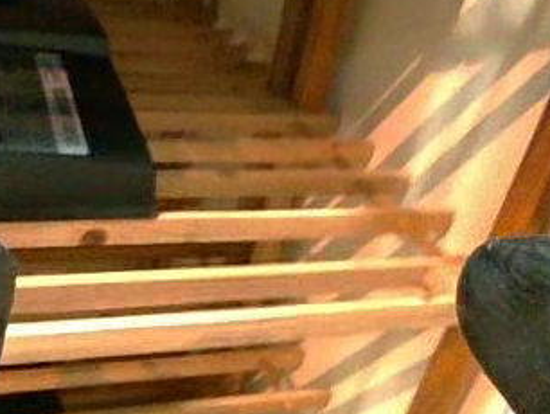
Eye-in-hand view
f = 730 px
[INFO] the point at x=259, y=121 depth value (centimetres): 51.9
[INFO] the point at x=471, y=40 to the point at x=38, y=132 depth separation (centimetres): 10.7
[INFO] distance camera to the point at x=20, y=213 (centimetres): 31.0
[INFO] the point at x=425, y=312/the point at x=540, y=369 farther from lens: point at x=425, y=312
